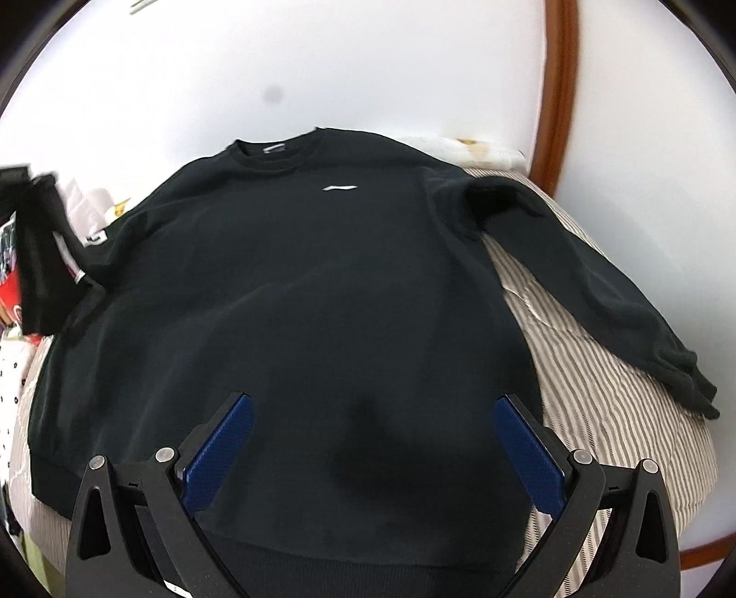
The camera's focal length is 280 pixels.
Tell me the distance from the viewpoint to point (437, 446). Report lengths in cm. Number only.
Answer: 15.0
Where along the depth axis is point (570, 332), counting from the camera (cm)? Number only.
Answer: 22.3
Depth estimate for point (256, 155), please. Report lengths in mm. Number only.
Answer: 416
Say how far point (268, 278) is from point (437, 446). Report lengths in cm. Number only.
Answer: 20.6
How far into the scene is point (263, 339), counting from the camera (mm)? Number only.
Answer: 201
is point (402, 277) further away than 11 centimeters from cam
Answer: yes
